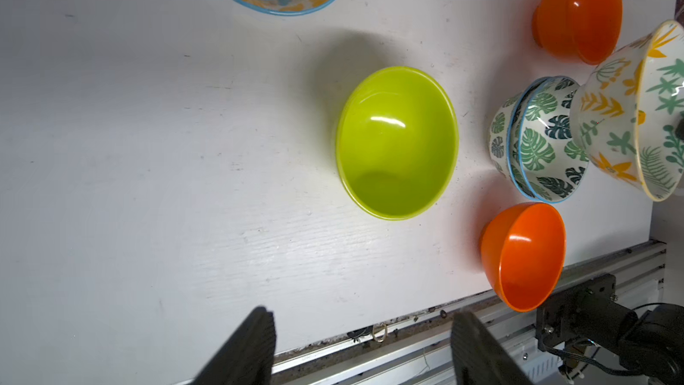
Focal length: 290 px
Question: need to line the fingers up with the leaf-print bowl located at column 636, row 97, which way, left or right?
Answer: right

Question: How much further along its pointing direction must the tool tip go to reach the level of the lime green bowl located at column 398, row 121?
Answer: 18.7 cm

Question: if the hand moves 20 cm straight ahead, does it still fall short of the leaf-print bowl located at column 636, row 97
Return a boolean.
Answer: false

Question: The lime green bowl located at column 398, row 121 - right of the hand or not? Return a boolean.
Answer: true

